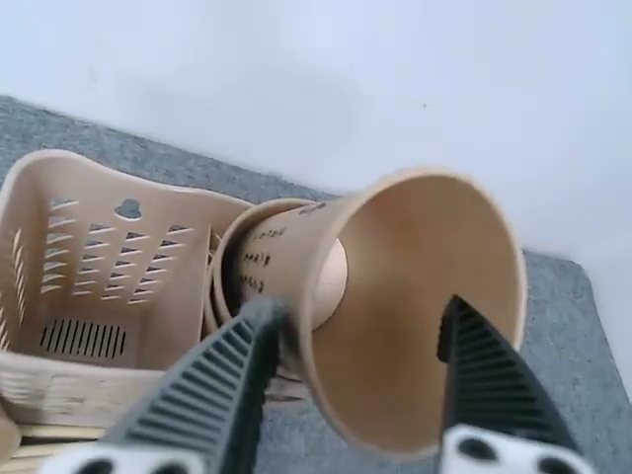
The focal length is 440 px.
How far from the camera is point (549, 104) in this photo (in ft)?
1.255

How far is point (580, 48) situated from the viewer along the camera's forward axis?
33.5cm

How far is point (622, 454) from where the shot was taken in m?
0.508

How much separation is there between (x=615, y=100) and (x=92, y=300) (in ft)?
1.441

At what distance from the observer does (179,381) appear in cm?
9.4

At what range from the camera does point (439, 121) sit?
39.0 centimetres

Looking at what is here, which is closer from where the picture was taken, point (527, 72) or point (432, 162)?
point (527, 72)

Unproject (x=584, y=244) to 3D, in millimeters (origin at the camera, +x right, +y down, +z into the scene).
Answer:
(372, 9, 616)

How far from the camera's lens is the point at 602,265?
626mm

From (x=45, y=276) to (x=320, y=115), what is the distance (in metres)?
0.233

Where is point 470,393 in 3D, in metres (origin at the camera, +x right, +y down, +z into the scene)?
(0.032, 0.032, 0.091)

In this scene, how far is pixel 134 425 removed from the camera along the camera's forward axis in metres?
0.084

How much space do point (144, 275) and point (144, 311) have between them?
2.05 inches

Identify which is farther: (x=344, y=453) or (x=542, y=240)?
(x=542, y=240)

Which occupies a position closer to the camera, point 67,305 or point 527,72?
point 67,305

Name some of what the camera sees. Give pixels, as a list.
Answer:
- paper cup (395, 286)

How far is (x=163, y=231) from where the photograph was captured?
210 mm

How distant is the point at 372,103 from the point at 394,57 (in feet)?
0.145
